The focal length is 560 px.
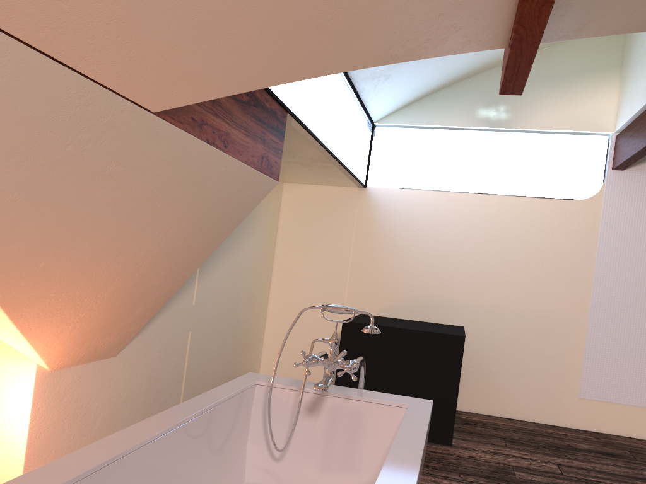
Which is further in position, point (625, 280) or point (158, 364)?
point (625, 280)

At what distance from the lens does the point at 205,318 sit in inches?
159

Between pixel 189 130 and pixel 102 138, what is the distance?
372 millimetres

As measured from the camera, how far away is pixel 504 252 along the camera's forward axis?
192 inches

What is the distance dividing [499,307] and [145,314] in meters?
3.17

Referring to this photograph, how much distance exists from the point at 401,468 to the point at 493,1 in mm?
1450

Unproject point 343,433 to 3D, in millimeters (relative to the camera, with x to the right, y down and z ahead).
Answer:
(81, 669, 2204)

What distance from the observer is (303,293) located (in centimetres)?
529

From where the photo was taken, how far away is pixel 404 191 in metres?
5.10

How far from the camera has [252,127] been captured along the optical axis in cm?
242

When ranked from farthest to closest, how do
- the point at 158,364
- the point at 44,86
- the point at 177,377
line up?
the point at 177,377 → the point at 158,364 → the point at 44,86

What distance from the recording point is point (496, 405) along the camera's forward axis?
488cm

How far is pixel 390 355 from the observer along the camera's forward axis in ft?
13.0

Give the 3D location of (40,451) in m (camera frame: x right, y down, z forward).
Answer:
(-1.29, 0.86, 2.55)

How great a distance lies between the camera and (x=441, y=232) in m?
5.01

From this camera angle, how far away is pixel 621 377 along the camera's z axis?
4.64 meters

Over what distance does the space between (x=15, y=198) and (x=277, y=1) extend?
864mm

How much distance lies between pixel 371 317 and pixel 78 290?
1.12 meters

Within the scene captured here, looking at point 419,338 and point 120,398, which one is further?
point 419,338

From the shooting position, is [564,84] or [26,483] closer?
[26,483]

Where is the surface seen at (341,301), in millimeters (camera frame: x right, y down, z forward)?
(173, 347, 5201)

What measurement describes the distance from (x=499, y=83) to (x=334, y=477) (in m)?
4.02

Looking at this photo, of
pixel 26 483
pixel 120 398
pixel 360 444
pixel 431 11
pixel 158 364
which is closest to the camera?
pixel 26 483
